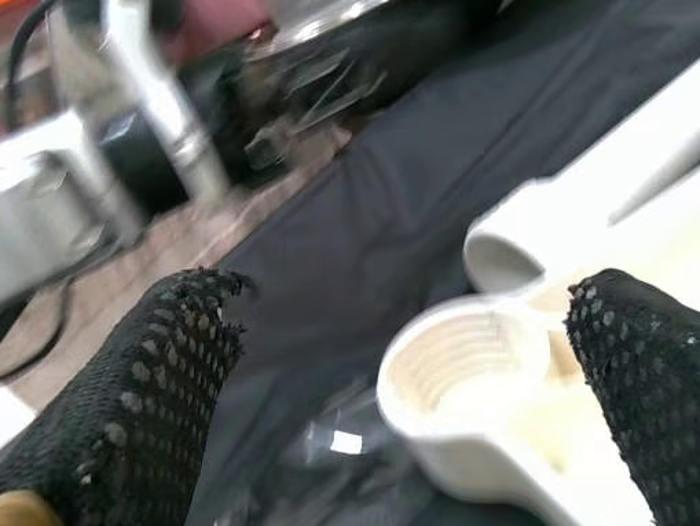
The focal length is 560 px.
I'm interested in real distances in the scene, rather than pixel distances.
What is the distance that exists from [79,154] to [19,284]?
0.055m

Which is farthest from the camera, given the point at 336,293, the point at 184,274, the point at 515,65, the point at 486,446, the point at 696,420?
the point at 515,65

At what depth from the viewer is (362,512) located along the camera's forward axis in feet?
0.700

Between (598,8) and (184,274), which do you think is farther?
(598,8)

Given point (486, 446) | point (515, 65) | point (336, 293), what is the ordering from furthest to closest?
point (515, 65) → point (336, 293) → point (486, 446)

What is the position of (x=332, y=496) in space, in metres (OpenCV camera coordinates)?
(-0.007, 0.093, 0.224)

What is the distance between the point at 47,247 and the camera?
21.5 centimetres

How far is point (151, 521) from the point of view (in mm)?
66

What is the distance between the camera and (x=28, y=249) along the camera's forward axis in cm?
21.2

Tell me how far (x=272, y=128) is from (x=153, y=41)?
0.055 m

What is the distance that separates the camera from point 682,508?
71 mm

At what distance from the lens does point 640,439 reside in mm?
80

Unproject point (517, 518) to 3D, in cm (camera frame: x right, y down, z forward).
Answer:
(5.5, 8.4, 18.3)

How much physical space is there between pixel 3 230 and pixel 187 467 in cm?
17.4

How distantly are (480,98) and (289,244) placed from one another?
0.637 ft

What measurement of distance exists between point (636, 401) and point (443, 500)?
138 millimetres

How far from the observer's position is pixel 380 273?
322 mm

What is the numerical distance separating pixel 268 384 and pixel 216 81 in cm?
15.4

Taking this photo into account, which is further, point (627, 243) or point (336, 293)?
point (336, 293)

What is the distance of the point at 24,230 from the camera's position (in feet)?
0.688

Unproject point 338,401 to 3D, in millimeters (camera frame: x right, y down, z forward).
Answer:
(-5, 64, 260)

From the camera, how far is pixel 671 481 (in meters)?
0.073

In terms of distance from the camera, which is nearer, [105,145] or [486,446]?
[486,446]
